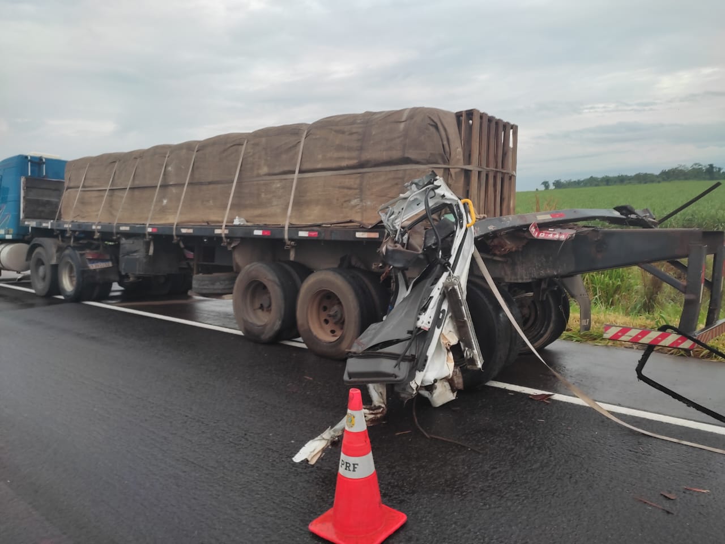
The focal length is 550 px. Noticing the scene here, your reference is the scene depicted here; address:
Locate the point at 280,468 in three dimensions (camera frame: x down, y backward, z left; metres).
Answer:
(1.32, -3.72, 0.55)

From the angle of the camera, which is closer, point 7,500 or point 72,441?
point 7,500

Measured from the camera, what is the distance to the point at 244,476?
3613mm

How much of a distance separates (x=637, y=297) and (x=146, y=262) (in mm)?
8626

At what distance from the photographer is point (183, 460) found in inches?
152

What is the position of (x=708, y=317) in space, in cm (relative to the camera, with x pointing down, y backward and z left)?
(39, -477, -298)

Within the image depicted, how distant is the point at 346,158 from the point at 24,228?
10.1 m

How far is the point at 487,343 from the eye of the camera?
5.18 meters

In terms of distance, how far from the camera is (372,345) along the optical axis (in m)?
4.44

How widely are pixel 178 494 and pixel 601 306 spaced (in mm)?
8100

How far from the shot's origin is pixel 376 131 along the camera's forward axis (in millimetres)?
6273

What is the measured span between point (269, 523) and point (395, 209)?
3240mm

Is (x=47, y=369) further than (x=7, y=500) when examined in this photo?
Yes

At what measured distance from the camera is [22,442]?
164 inches

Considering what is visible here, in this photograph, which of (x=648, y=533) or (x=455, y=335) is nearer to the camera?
(x=648, y=533)

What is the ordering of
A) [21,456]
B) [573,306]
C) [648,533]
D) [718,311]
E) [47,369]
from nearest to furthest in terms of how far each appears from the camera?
[648,533]
[21,456]
[718,311]
[47,369]
[573,306]

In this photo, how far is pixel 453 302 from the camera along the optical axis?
15.1ft

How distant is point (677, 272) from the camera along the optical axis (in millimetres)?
6551

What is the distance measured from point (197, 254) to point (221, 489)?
6.22m

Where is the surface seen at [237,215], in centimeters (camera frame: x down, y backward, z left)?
(-81, -785, 177)

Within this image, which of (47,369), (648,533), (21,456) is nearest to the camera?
(648,533)

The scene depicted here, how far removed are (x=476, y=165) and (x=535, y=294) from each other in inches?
61.9

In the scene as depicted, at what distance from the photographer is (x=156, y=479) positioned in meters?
3.58
